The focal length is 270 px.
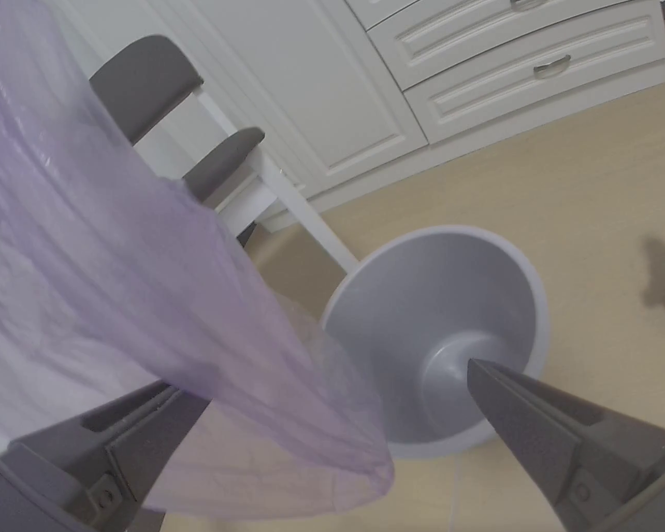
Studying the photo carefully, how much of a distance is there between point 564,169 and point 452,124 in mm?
324

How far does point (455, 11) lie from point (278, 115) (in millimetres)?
570

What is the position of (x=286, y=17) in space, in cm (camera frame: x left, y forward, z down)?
(12.3, 50.4, -62.0)

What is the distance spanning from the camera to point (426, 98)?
1.996 ft

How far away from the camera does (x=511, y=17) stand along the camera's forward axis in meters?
0.380

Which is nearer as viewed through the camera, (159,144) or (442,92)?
(442,92)

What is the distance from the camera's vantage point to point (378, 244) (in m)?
0.719

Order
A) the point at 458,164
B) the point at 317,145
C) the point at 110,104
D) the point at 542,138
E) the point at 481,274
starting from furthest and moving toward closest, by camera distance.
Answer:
1. the point at 317,145
2. the point at 458,164
3. the point at 542,138
4. the point at 110,104
5. the point at 481,274

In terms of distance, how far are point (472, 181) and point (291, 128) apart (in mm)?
559

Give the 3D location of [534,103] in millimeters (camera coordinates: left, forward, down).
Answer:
(-550, 533, -423)

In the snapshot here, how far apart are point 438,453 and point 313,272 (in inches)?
27.10

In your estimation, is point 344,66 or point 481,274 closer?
point 481,274

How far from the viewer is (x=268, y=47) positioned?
57.6 cm

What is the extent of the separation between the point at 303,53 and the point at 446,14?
14.74 inches

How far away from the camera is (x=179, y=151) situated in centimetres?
91.5

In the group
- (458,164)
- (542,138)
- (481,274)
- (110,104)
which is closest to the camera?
(481,274)

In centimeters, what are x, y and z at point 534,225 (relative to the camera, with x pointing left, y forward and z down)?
(-40.2, 45.2, -7.1)

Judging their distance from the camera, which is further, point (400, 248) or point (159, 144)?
point (159, 144)

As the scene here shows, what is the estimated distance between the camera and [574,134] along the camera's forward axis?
48.4 cm

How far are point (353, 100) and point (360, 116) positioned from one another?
0.174 feet

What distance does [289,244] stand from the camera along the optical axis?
41.07 inches

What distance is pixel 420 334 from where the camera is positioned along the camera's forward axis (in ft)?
1.333

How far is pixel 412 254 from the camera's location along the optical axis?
31.8 cm
